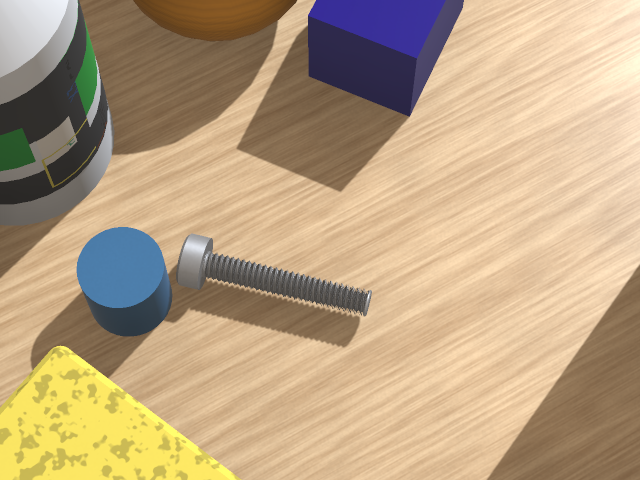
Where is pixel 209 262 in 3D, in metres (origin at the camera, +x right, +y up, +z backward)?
(-0.031, -0.006, -0.399)

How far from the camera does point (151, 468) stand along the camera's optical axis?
0.349m

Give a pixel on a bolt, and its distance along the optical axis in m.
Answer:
(261, 277), 0.397 m

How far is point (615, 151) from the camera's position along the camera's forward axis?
1.392 feet

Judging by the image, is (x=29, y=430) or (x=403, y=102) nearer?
(x=29, y=430)

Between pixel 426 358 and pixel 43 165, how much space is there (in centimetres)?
11.9

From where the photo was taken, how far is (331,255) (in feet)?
1.349

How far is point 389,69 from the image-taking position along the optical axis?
409 millimetres

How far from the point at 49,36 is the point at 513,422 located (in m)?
0.163

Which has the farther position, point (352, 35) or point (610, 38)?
point (610, 38)

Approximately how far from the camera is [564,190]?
16.51 inches

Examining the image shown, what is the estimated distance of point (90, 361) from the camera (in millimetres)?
398

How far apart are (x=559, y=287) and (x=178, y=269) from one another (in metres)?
0.109

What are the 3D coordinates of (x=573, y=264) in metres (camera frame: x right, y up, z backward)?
(0.074, -0.007, -0.410)

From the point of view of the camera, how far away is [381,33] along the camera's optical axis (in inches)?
15.75

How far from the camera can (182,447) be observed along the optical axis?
1.150 ft

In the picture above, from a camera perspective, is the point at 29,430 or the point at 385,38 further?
the point at 385,38

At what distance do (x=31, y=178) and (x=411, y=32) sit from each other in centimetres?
11.4
